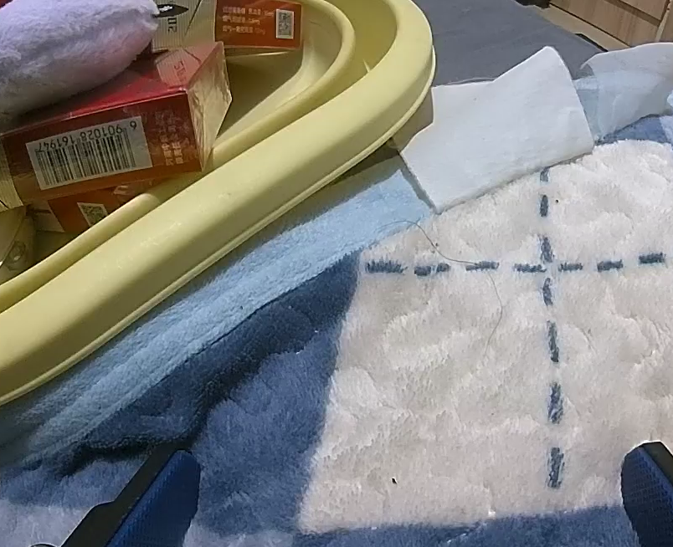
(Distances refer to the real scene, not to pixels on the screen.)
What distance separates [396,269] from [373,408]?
0.037 m

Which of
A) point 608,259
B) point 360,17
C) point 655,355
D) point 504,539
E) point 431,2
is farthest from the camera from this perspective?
point 431,2

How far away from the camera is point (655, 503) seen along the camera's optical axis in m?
0.068

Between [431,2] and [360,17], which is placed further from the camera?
[431,2]

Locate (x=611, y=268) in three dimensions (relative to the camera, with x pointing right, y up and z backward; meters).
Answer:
(0.071, 0.002, -0.118)

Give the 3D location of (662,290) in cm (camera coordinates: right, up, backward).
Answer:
(8.3, -0.3, -11.1)

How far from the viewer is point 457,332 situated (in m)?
0.111

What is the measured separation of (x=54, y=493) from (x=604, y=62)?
229 mm

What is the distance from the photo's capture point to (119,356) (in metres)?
0.106

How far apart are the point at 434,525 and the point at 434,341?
0.041 meters

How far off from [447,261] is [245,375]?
5.6 cm

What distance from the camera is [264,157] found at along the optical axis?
0.430 ft

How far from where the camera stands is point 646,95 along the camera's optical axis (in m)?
0.169

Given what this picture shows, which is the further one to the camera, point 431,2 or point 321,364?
point 431,2

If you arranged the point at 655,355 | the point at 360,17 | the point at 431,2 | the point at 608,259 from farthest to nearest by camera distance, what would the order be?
the point at 431,2
the point at 360,17
the point at 608,259
the point at 655,355

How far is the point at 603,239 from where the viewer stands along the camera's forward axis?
0.411 ft

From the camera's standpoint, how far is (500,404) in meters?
0.098

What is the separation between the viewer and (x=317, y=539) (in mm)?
83

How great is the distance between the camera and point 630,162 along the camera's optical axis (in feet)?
0.477

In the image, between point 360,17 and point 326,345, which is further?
point 360,17

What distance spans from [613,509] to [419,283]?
0.221 ft

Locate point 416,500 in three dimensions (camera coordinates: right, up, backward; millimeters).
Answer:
(14, -42, -87)
